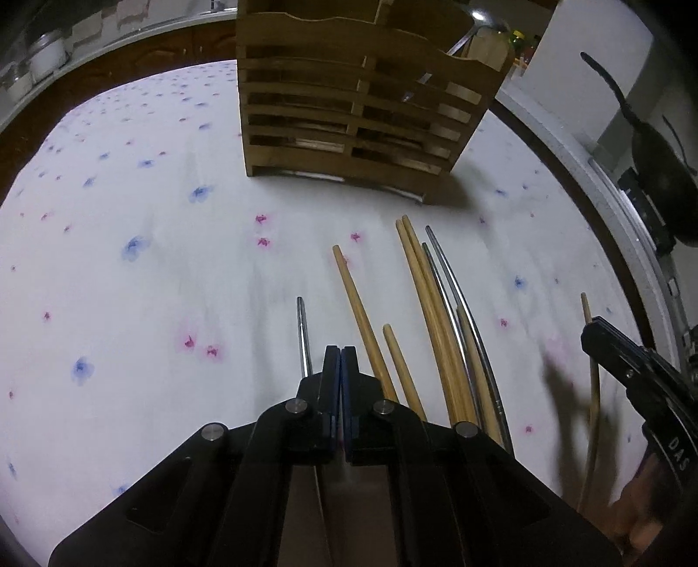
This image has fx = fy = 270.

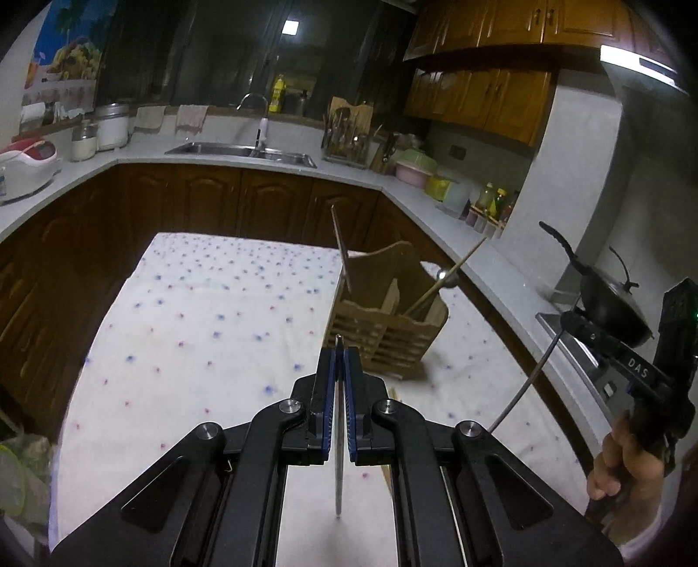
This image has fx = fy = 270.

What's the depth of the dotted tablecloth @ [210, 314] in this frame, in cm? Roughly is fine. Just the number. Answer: 39
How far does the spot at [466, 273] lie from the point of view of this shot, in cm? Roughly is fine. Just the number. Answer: 72
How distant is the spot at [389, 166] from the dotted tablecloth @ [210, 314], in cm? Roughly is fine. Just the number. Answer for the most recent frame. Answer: 162
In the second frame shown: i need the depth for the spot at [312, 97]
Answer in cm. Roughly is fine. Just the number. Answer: 151
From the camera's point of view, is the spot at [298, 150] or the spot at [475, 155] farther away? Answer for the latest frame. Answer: spot at [298, 150]
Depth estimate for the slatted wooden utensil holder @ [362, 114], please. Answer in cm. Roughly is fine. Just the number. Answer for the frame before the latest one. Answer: 13
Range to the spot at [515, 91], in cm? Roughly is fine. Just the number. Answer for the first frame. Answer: 42
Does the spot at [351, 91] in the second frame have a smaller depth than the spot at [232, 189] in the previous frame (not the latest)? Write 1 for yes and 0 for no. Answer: 0
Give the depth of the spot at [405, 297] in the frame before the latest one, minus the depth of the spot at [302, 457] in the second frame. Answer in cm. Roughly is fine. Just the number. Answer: 8
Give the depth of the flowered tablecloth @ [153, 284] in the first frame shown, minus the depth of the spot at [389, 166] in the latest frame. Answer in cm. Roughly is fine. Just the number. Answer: -153
